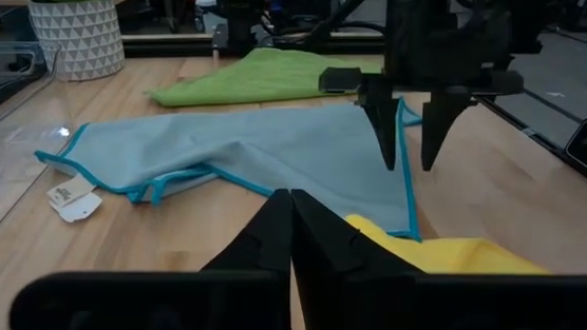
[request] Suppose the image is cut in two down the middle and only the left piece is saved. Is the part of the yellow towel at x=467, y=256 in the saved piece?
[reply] no
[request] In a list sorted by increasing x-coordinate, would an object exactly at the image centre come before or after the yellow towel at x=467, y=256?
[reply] before
